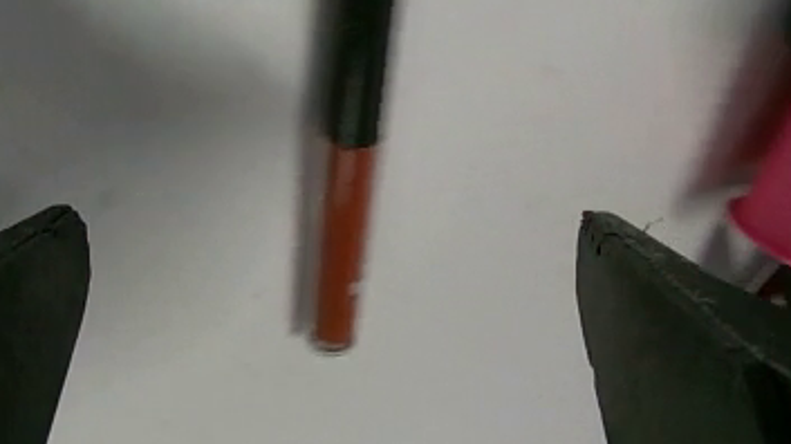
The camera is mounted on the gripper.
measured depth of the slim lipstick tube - 18.9 centimetres.
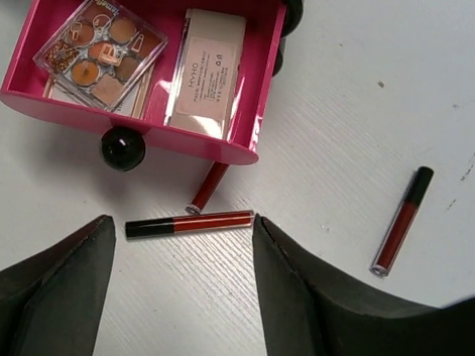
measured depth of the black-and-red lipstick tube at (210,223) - 31.8 centimetres.
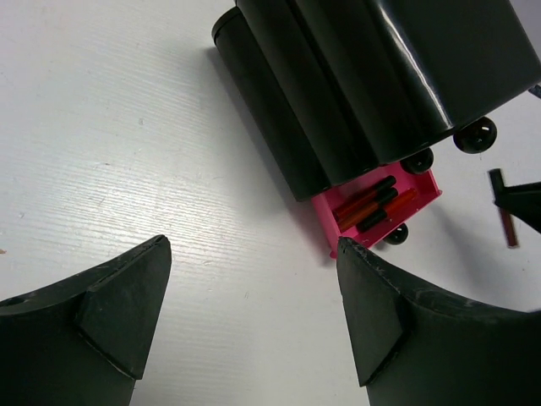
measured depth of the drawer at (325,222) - 33.7 centimetres.
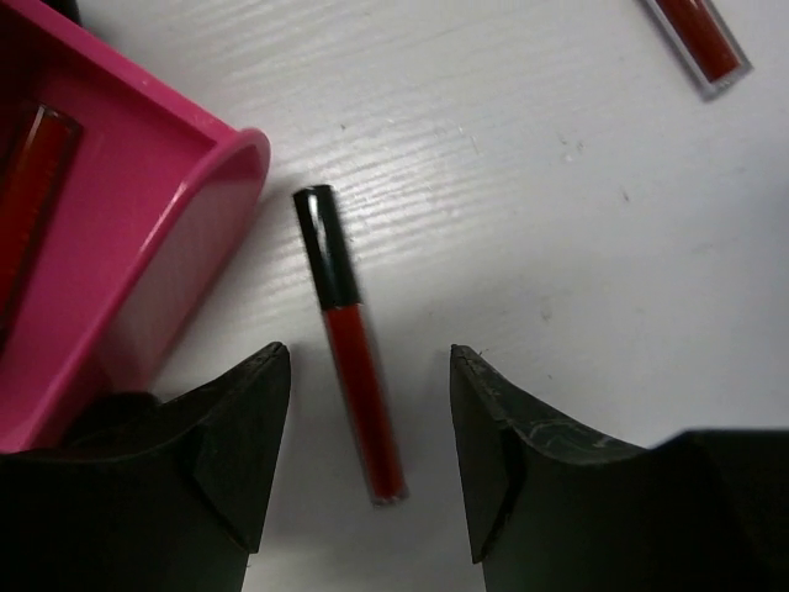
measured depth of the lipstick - 15.3 centimetres.
